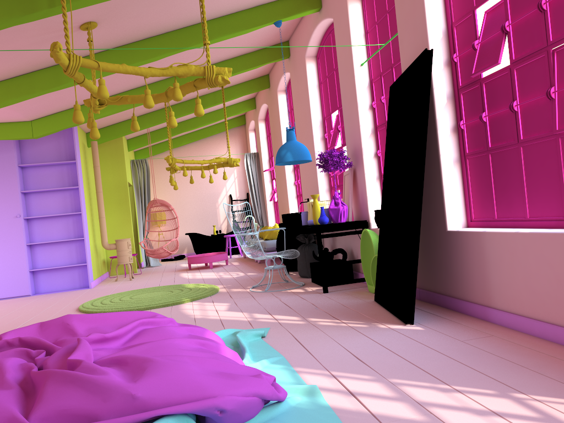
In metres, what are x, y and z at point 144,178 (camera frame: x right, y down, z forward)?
(-3.53, -1.00, 12.53)

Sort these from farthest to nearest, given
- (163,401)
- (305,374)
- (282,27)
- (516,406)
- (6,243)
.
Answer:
(6,243) → (282,27) → (305,374) → (516,406) → (163,401)

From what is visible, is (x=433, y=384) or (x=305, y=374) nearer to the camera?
(x=433, y=384)

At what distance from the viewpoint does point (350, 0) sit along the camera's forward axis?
6013 millimetres

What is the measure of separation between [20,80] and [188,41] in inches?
84.9

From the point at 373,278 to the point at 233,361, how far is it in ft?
9.77

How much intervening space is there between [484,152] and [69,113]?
672cm

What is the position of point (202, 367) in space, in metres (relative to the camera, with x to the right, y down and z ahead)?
(-0.38, 0.72, 2.35)

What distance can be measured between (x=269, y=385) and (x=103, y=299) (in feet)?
17.2

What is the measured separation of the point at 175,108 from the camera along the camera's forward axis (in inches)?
411

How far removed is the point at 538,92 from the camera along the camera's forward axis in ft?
11.0

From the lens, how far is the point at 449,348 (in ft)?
10.6

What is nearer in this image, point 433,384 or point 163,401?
point 163,401

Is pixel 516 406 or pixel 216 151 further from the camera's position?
pixel 216 151

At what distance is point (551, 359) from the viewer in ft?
9.24

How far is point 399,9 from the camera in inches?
186

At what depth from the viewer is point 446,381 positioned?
2.65 metres

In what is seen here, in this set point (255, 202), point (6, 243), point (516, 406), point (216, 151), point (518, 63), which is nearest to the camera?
point (516, 406)

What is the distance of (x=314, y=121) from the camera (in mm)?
8025

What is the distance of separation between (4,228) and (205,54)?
15.3 ft

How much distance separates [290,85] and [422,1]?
5.84 m

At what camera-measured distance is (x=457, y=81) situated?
4.25 m

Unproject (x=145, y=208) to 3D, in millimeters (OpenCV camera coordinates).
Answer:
(-3490, -222, 12504)
